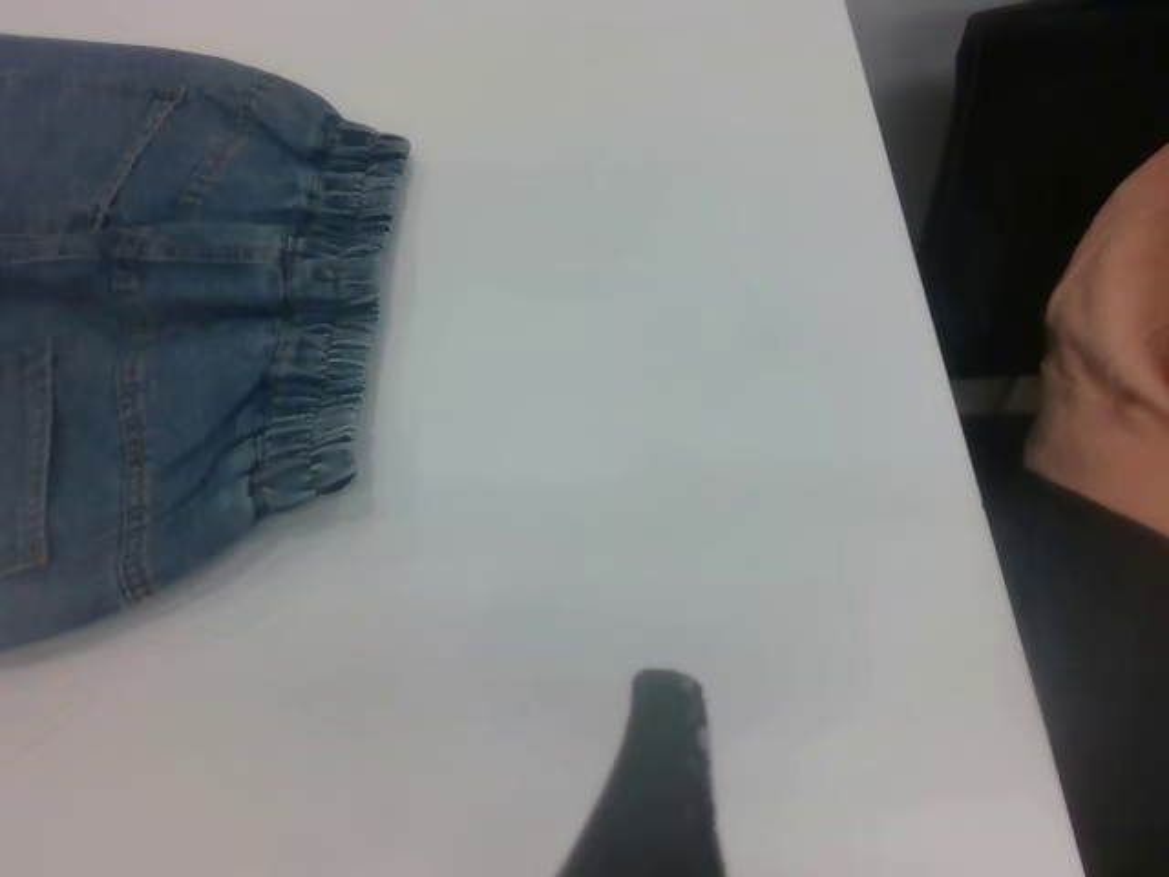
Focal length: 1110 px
Does the width of the waistband located at (x=327, y=311) exceed 0.02 m? Answer in JSON.
=> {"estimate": true}
Checking: how far is the waistband located at (x=327, y=311) from my camera right now (m)? Answer in JSON.
=> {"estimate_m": 0.50}
